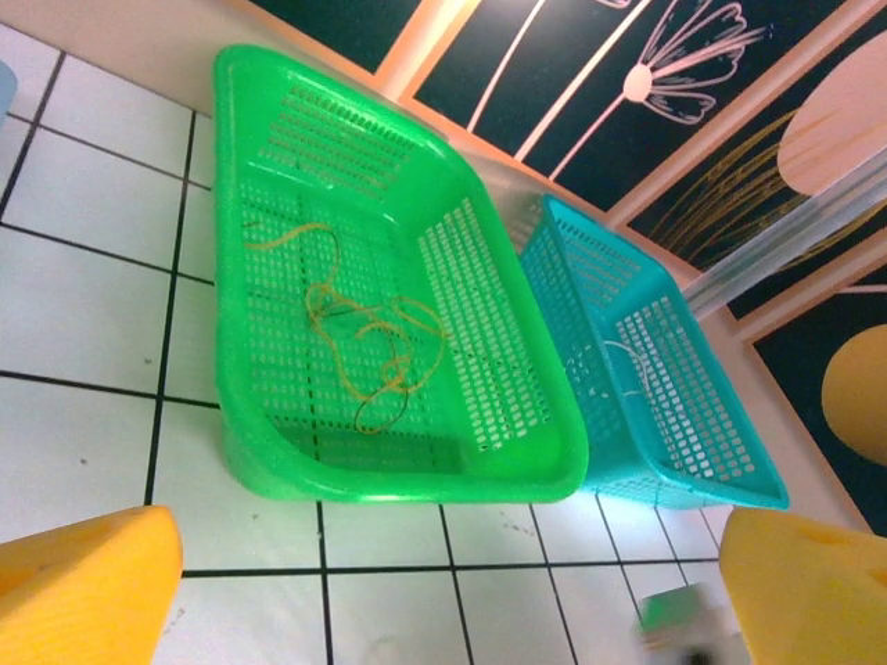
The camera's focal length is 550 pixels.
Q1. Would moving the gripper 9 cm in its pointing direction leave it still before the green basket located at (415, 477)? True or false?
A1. True

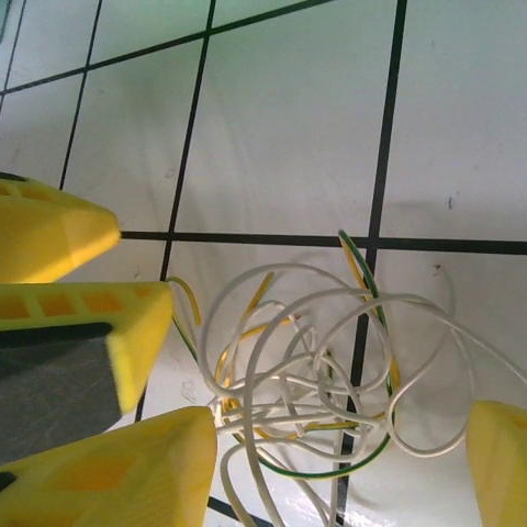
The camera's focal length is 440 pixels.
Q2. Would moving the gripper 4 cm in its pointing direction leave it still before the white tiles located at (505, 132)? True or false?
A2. True

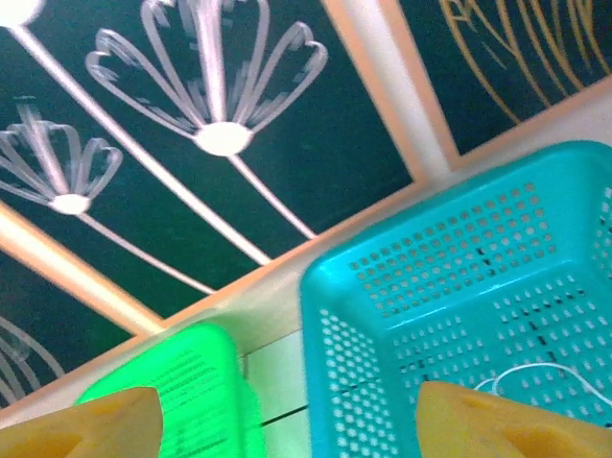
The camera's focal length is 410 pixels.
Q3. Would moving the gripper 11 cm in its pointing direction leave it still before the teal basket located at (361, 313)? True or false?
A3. True

